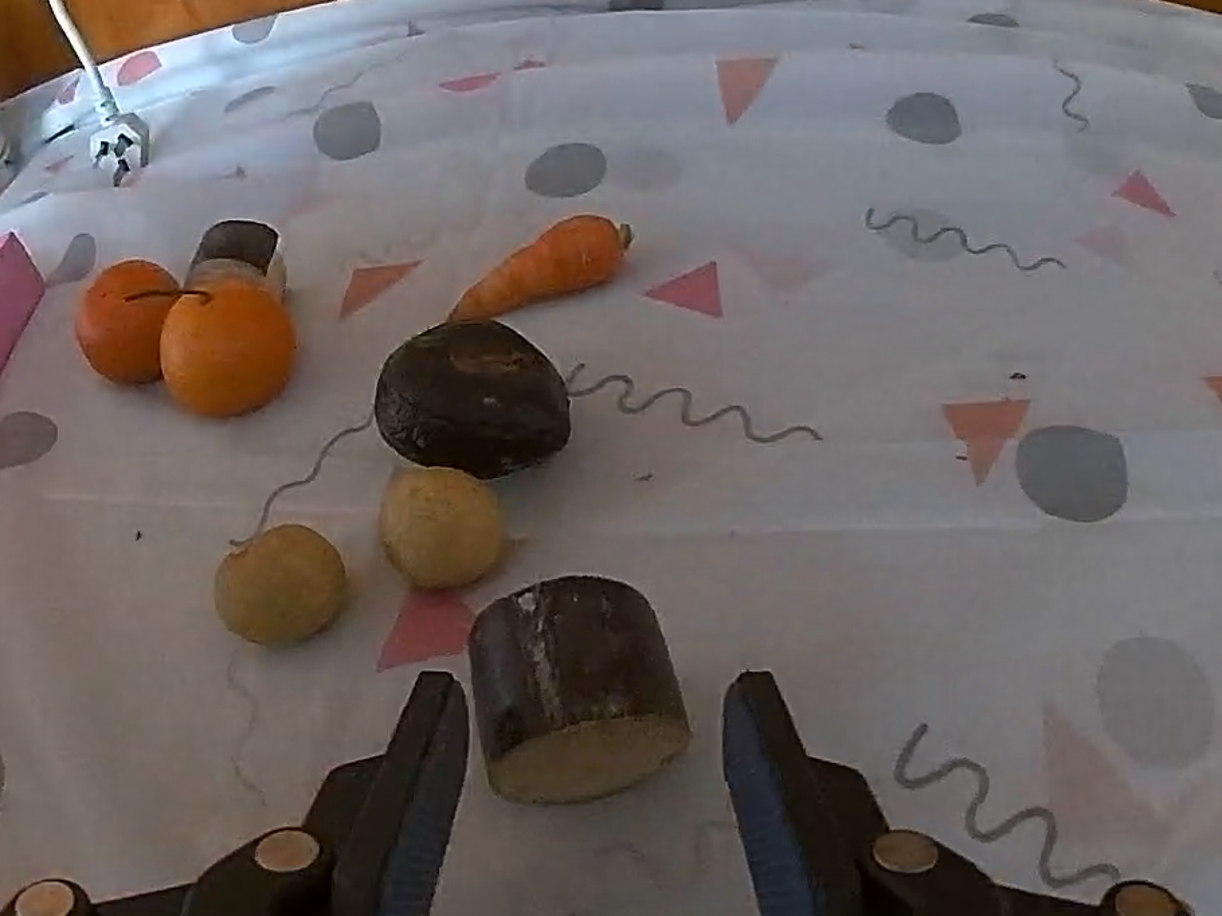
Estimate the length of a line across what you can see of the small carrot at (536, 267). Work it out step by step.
Real span ≈ 5.3 cm
Edge pixels: (463, 293), (632, 234)
Span in pixels = √((632 − 463)² + (293 − 234)²) = 179 px
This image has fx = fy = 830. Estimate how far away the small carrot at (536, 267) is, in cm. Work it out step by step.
Distance = focal length × real span ÷ span in pixels = 830 × 5.3 ÷ 179 = 24.6 cm
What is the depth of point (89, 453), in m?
0.22
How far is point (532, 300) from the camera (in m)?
0.24
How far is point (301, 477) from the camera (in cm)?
20.3
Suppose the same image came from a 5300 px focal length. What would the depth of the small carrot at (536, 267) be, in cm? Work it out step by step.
Distance = focal length × real span ÷ span in pixels = 5300 × 5.3 ÷ 179 = 156.9 cm
